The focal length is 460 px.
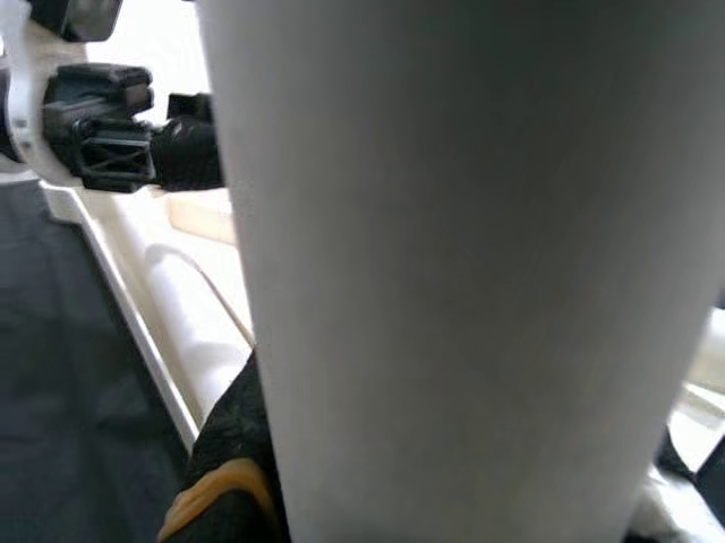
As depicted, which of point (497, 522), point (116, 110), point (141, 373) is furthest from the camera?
point (141, 373)

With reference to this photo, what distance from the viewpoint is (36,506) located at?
195 millimetres

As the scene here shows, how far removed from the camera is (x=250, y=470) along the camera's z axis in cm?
6.5

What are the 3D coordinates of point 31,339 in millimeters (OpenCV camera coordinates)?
(-206, 46, 283)

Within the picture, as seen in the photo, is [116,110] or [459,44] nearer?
[459,44]

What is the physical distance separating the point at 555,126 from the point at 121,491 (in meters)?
0.234

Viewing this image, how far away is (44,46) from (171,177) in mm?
76

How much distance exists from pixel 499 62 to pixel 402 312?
0.026 metres

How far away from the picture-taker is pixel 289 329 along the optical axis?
57 mm

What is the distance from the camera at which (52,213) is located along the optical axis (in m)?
0.397

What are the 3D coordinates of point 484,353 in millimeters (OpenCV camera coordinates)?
(13, 10, 50)

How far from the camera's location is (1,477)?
0.668 ft

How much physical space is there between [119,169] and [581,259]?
0.578 feet

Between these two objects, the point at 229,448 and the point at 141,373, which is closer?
the point at 229,448

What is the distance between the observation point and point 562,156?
41 millimetres

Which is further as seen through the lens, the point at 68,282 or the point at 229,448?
the point at 68,282

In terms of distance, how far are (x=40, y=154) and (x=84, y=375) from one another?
13.7cm

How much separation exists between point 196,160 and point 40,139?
0.216ft

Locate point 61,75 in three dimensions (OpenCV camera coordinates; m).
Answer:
(-0.121, -0.077, 0.183)

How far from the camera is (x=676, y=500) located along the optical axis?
63 millimetres

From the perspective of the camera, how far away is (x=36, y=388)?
0.816 ft

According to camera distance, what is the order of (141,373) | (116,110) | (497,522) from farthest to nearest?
(141,373)
(116,110)
(497,522)

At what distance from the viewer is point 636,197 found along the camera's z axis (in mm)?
43
